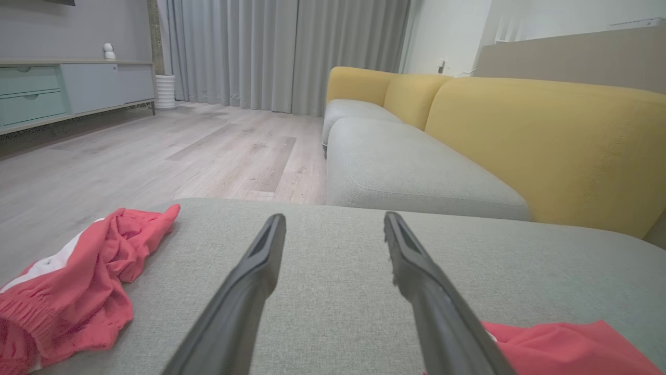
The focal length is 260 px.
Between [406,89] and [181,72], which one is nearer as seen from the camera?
[406,89]

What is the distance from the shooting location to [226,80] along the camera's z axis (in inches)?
137.02

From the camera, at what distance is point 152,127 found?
7.051ft

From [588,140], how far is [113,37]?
11.621 feet

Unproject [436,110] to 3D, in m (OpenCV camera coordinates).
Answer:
(0.630, -0.534, 1.532)

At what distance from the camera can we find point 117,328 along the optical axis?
0.673 ft

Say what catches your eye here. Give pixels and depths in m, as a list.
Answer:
- garment [562, 347]: 0.185 m

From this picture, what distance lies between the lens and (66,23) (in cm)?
183.2

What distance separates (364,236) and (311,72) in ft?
11.895

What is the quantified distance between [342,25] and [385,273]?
3790mm

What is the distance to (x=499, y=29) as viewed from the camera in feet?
5.180

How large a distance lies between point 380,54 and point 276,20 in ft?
4.707

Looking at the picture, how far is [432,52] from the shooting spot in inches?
95.04

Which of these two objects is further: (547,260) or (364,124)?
(364,124)

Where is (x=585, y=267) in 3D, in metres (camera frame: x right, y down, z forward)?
(0.383, 0.105, 0.367)

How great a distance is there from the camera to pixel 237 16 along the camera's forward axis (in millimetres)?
3164

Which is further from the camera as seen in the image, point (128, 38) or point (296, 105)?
point (296, 105)

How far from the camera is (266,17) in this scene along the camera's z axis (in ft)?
10.436
